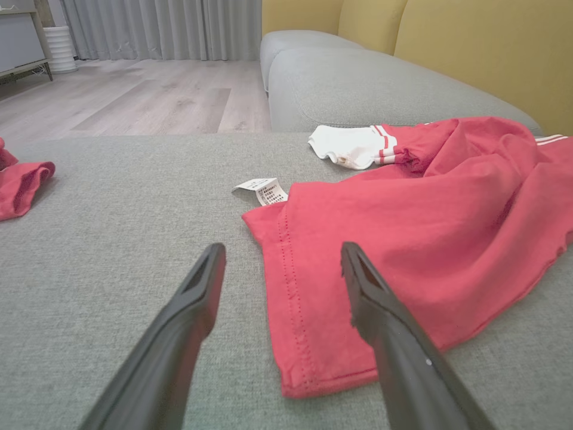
Looking from the camera, how much further away is the spot at <79, 70> than the hem @ <286, 320>, in centimetres? Answer in JSON.
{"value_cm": 251.6}

How far is the spot at <94, 128> from me, looking through this camera, in centimetres? Answer in JSON.
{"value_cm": 141.7}

Checking: how far is the spot at <218, 86> from my camera right now, in centimetres? Answer in JSON.
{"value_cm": 224.2}

